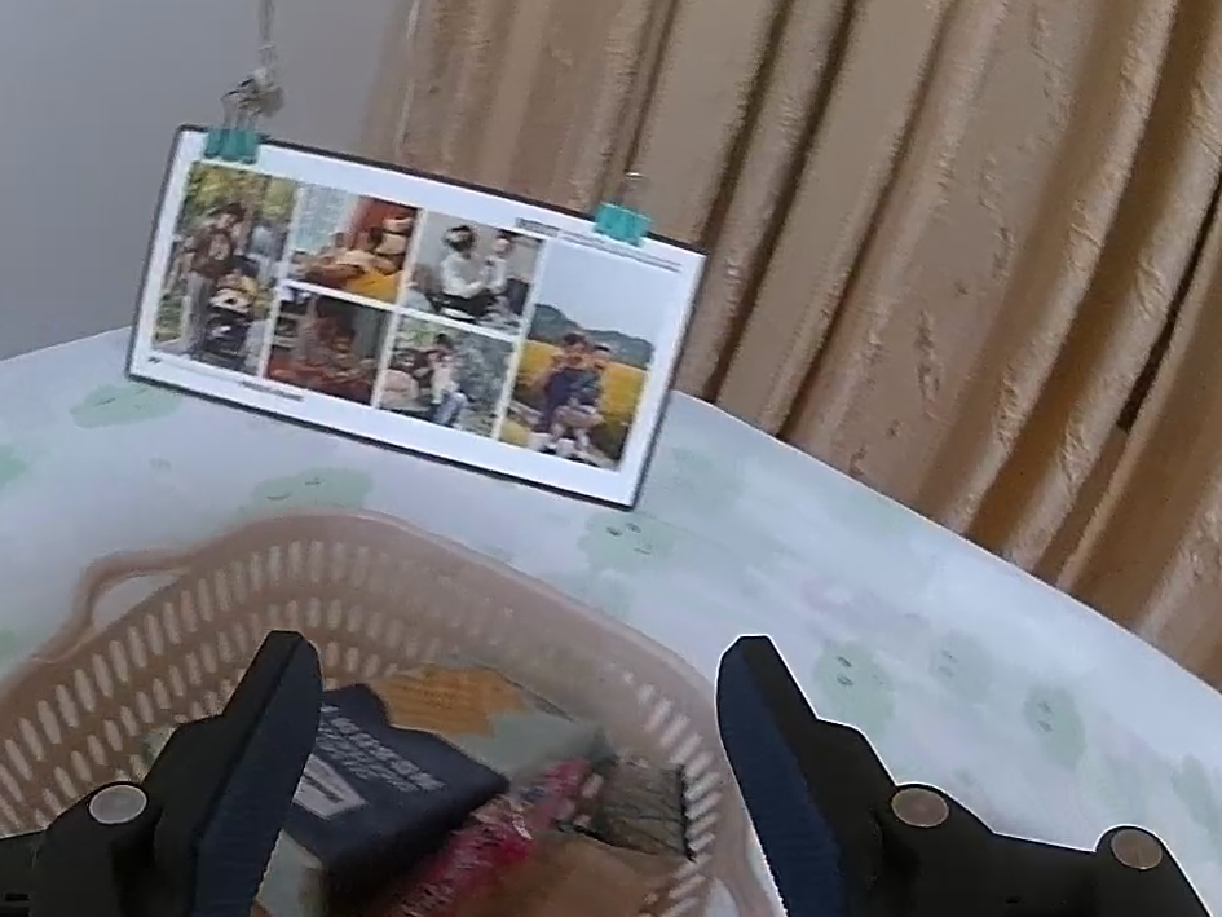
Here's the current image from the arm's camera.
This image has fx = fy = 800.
Input: Splitting the image down the middle and listing items per half, on which half's list, right or left, does the photo calendar appear?
Output: Left
Input: If a grasp were aimed at the exact centre of this view, on which side of the photo calendar would the gripper close, left or right?
Output: Right
